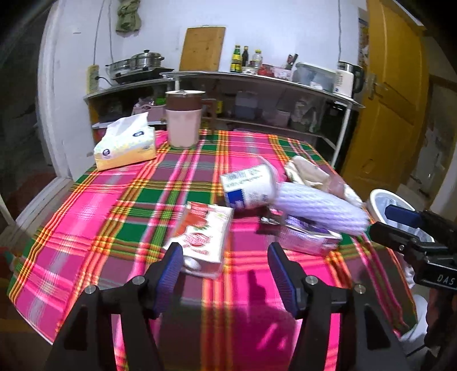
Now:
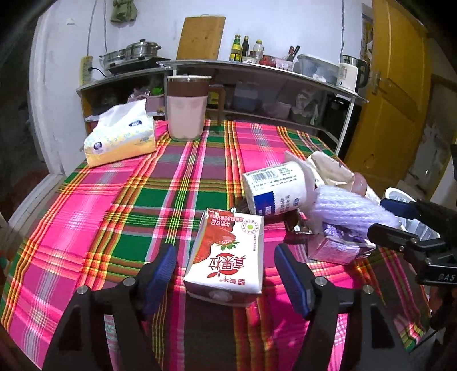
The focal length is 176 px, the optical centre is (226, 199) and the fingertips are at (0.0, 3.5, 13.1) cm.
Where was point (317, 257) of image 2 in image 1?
[284, 245]
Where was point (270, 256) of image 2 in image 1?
[240, 243]
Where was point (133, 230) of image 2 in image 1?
[133, 220]
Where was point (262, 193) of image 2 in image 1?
[234, 190]
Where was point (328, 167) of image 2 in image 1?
[306, 169]
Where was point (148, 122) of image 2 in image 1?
[149, 133]
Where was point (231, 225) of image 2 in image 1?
[206, 214]
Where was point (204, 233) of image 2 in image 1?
[184, 218]
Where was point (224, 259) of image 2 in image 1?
[196, 237]
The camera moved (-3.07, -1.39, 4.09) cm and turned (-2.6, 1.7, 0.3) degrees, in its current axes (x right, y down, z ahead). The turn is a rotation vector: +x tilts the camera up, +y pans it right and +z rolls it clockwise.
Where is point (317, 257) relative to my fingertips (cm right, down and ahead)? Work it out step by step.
Match in image 1: (284, 245)
Lens distortion: too large to triangulate
Depth ≈ 15.2 cm
Right of the camera ≈ 9.1 cm
Down from the camera ≈ 5.8 cm
From the fingertips = (right, down, depth) − fingertips = (9.1, 5.8, 15.2) − (0.0, 3.5, 13.1) = (9.1, 2.3, 2.1) cm
Between the fingers? no
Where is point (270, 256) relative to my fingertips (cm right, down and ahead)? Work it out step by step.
Match in image 1: (240, 243)
Lens distortion: small
Corrected for the turn = (240, 243) rotated by (2.6, -1.7, -0.3) degrees = (235, 234)
Shift in x = 235 − 270 = -35 px
Pixels from centre = 235 − 226 = 9 px
Depth = (focal length × move right − pixels from centre × move ahead) / shift = (176 × (-3.07) − 9 × 4.09) / (-35) = (-540.32 − 36.81) / (-35) = -577.13 / (-35) = 16.5 cm
Right of the camera ≈ 4.3 cm
Down from the camera ≈ 5.6 cm
From the fingertips = (right, down, depth) − fingertips = (4.3, 5.6, 16.5) − (0.0, 3.5, 13.1) = (4.3, 2.1, 3.4) cm
Between the fingers? no
